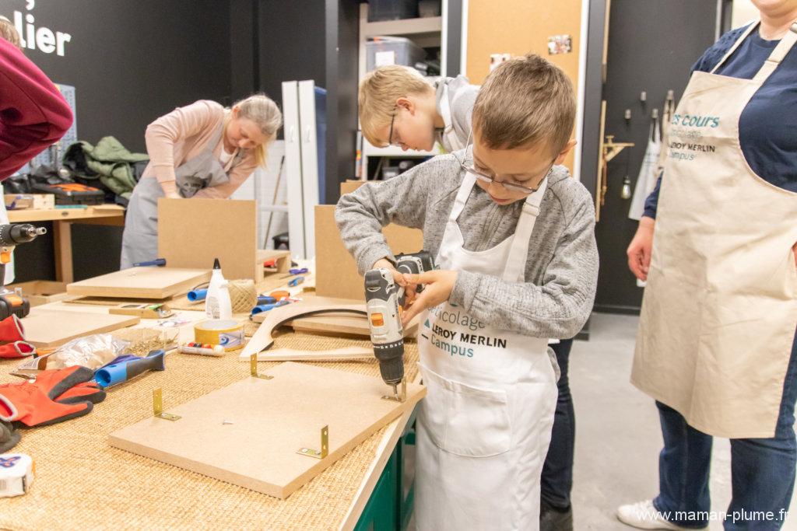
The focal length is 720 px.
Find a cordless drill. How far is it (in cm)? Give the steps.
Location: (391, 314)
Edge pixels: (394, 396), (398, 256)
Size in the image = sqrt((398 - 394)**2 + (396 - 256)**2) = 140 px
Physical size ~ 25.8 cm
Depth = focal length * physical size / size in the image = 720 * 25.8 / 140 = 132.7 cm
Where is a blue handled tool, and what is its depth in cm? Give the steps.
Location: (130, 368)
Edge pixels: (95, 379), (165, 355)
Size in the image = sqrt((165 - 95)**2 + (379 - 355)**2) = 74 px
Physical size ~ 14.8 cm
Depth = focal length * physical size / size in the image = 720 * 14.8 / 74 = 144.0 cm
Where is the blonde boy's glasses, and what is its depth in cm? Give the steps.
Location: (500, 183)
Edge pixels: (459, 165), (538, 186)
Size in the image = sqrt((538 - 459)**2 + (186 - 165)**2) = 82 px
Physical size ~ 15.3 cm
Depth = focal length * physical size / size in the image = 720 * 15.3 / 82 = 134.3 cm
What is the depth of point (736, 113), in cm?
165.1
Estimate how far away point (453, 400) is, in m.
1.394
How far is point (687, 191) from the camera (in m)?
1.766
